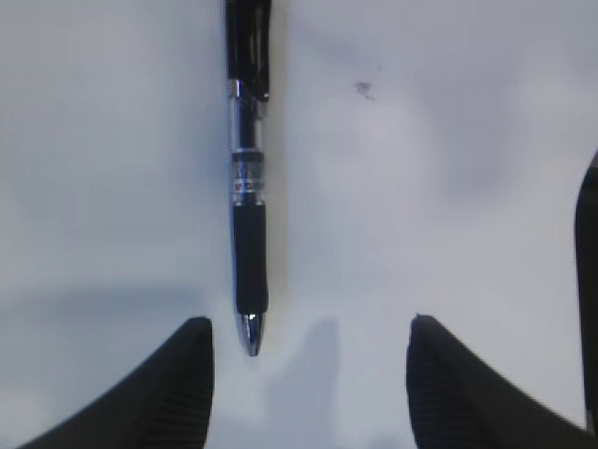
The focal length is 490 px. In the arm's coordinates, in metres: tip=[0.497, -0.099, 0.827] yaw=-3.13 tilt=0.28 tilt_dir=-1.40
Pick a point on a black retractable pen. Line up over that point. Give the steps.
Black retractable pen: at (249, 199)
Where the gripper would land: (315, 298)
Gap right in the picture ~ -0.023 m
Gap up in the picture ~ 0.035 m
Picture right, in the arm's axes = (cos(yaw), sin(yaw)) = (cos(-3.13), sin(-3.13)) = (-1.000, -0.012)
Picture up, in the arm's axes = (-sin(yaw), cos(yaw)) = (0.012, -1.000)
Move = gap right * picture right + gap up * picture up = -0.023 * (-1.000, -0.012) + 0.035 * (0.012, -1.000) = (0.023, -0.035) m
Target = tip + move = (0.497, -0.099) + (0.023, -0.035) = (0.520, -0.134) m
Distance to move = sqrt(0.023**2 + (-0.035)**2) = 0.042 m
Lined up before the move (within 0.02 m)? 0.042 >= 0.02, so no
